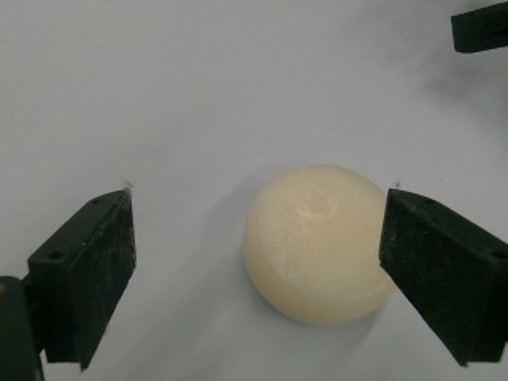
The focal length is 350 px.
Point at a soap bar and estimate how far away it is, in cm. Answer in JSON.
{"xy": [318, 242], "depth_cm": 13.6}
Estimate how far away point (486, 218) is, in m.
0.185
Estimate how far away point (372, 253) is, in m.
0.136
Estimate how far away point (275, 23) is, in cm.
27.4
